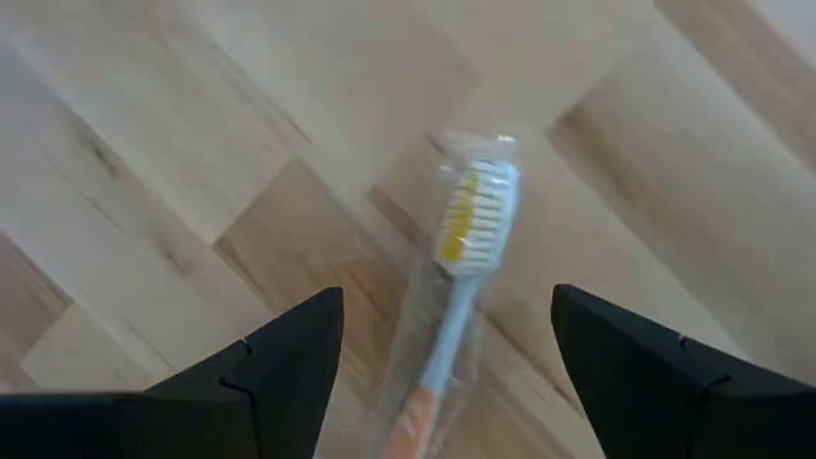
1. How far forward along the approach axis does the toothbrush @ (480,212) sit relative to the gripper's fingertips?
Approx. 15 millimeters.
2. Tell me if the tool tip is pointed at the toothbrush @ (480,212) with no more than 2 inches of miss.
Yes.
